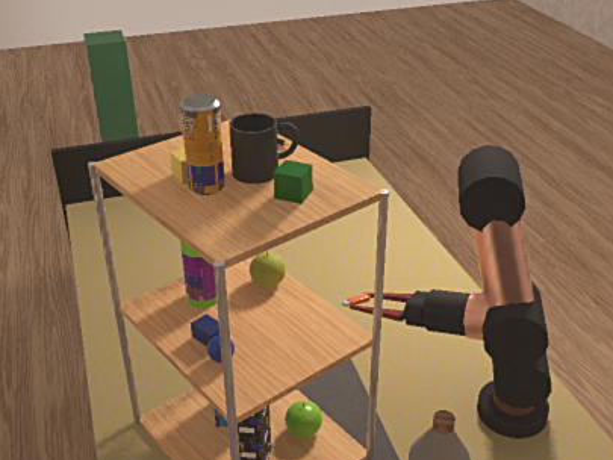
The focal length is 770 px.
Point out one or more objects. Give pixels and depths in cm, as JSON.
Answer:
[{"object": "mug", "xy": [258, 147], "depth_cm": 109.0}, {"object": "box", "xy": [255, 447], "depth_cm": 127.6}, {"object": "cube", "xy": [292, 182], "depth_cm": 105.6}]

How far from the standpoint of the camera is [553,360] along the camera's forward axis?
2.513 m

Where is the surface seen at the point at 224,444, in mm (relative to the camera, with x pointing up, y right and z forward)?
(-396, -150, 1410)

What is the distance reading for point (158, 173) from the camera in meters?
1.151

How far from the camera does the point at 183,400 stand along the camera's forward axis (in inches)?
59.29

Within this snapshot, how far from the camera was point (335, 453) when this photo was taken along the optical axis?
1389mm

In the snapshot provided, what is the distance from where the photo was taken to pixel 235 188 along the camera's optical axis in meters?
1.110

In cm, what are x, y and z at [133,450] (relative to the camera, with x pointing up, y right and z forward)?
(-40.9, -31.8, 141.6)

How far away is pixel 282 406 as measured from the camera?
1.490 m

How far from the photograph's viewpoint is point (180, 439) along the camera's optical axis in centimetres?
142.0

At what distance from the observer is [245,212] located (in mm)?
1052

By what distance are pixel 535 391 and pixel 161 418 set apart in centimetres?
69.9
